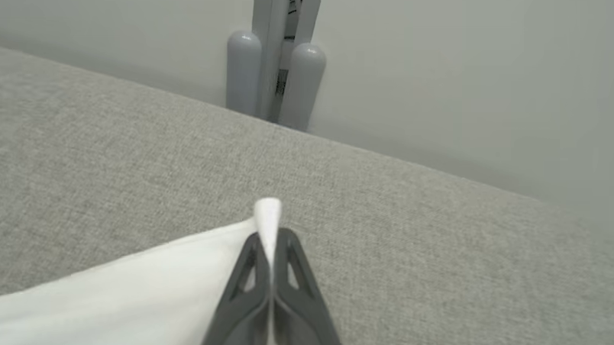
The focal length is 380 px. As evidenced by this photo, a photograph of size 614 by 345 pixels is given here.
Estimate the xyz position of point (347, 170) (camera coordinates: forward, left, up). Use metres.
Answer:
(0.182, -0.019, 0.001)

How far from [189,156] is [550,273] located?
161 millimetres

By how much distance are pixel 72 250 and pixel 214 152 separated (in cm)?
7.2

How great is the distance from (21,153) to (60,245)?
49 mm

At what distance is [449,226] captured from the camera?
17.0 centimetres

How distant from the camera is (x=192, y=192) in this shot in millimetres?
146

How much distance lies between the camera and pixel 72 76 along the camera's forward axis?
182 millimetres

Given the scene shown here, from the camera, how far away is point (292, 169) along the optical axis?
172mm

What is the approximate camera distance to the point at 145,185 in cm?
14.3

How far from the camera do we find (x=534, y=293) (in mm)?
153

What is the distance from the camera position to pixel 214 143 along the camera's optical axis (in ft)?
0.561

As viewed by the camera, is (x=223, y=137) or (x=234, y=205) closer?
(x=234, y=205)

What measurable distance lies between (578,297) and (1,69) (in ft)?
0.920

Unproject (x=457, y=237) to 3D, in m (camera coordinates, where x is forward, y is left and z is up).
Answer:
(0.166, -0.064, -0.028)

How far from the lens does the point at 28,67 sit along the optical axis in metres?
0.180

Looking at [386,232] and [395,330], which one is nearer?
[395,330]

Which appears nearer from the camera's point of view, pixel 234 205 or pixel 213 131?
pixel 234 205

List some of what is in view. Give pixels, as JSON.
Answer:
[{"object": "grey post", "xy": [282, 11]}]
